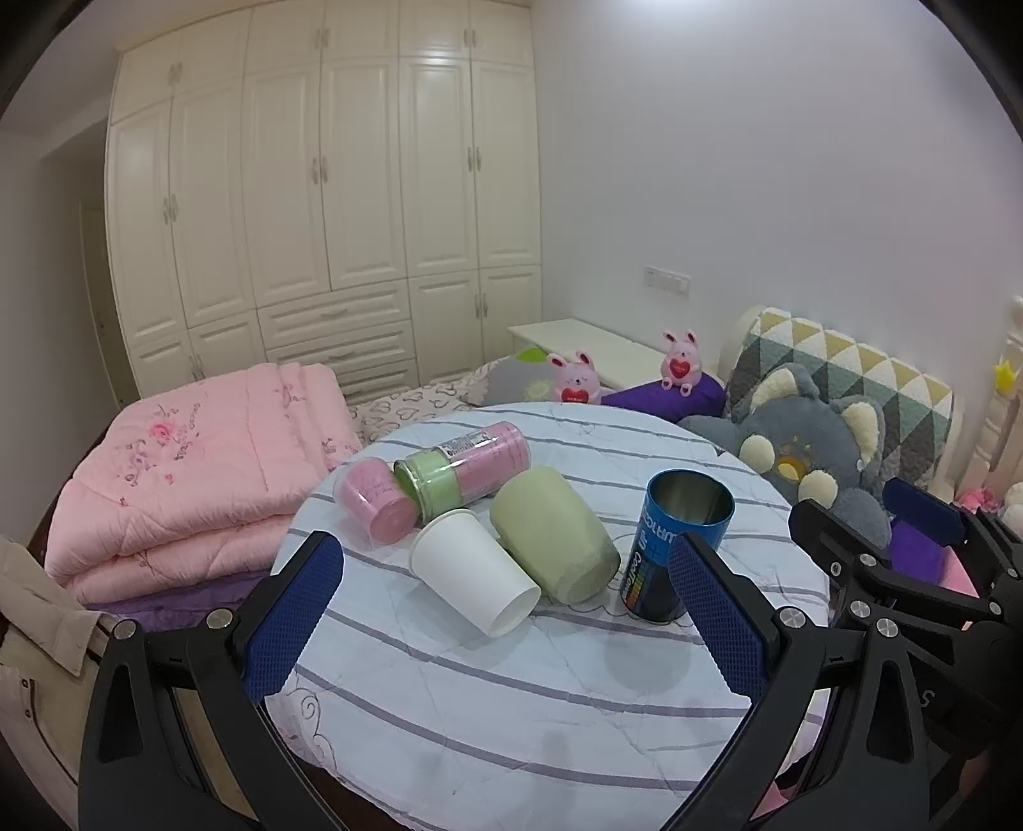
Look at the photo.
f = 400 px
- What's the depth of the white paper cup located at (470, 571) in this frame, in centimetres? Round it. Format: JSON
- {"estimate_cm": 26}
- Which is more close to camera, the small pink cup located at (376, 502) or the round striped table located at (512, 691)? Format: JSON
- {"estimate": "round striped table"}
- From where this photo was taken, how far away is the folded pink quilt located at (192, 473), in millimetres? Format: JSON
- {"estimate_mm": 708}
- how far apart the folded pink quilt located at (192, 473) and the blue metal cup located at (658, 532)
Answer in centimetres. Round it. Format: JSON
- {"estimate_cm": 95}
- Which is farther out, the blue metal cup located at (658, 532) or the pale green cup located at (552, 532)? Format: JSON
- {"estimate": "pale green cup"}
